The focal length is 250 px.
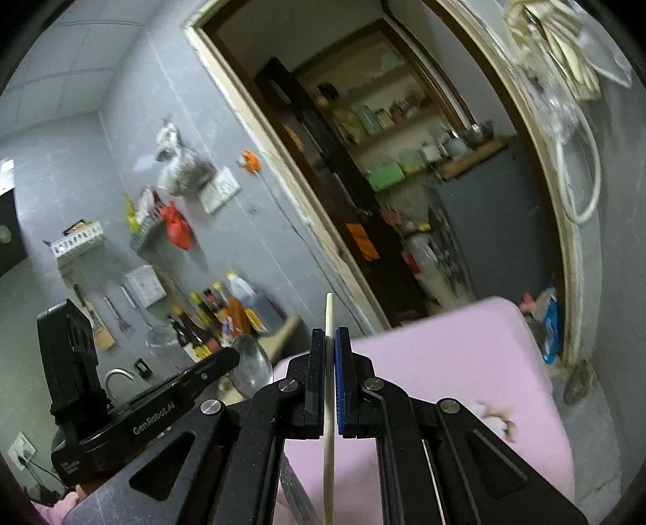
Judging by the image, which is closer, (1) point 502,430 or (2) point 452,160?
(1) point 502,430

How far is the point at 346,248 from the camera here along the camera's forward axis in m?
0.765

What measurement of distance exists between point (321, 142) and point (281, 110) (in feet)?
1.065

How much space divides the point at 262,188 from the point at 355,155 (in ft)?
4.498

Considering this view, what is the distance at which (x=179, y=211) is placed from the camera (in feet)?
2.736

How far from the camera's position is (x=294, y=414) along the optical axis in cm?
6.9

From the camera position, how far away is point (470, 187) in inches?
31.96

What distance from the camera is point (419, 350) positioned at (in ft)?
1.264

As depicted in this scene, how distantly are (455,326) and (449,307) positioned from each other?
141.0 cm

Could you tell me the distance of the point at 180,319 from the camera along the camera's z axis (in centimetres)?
87.0

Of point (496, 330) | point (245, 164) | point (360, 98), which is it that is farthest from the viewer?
point (360, 98)

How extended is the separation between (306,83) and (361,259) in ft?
5.700

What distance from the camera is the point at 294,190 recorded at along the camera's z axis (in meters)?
0.683

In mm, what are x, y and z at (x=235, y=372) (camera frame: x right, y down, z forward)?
(-72, 81, 181)

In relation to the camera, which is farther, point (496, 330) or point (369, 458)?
point (496, 330)

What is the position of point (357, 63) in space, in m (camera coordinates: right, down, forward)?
(0.262, -1.671, 1.440)

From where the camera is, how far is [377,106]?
5.165 ft

